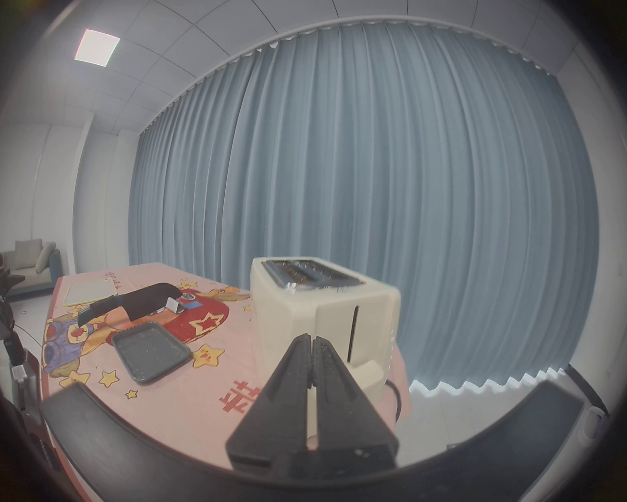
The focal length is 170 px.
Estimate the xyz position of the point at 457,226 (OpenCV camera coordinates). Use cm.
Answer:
(72.9, -12.2, 69.5)

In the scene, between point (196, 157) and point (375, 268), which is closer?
point (375, 268)

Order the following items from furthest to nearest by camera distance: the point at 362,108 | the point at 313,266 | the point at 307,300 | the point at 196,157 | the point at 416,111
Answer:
1. the point at 196,157
2. the point at 362,108
3. the point at 416,111
4. the point at 313,266
5. the point at 307,300

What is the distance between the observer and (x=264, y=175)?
1093mm

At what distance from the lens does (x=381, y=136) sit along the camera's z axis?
0.783m

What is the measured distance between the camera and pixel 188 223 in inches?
55.21

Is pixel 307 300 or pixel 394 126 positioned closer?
pixel 307 300

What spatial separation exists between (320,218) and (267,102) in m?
1.022

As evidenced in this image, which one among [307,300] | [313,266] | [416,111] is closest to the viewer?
[307,300]

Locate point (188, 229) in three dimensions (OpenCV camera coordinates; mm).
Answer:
(-1202, -200, 1410)

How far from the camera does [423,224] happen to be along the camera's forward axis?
77.3cm

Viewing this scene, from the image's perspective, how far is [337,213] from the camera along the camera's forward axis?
903mm

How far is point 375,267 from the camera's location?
870mm

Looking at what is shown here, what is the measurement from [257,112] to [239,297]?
1.371m

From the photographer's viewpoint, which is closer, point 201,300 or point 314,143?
point 201,300

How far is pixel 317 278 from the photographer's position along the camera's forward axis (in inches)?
7.29

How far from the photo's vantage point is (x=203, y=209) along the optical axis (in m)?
1.288

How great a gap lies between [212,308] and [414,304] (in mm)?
926

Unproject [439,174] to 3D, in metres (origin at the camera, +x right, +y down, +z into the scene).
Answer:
(0.644, -0.389, 0.701)

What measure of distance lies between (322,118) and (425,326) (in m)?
1.393

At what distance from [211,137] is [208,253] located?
1055mm

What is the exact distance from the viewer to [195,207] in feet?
4.382

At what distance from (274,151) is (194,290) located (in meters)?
0.932
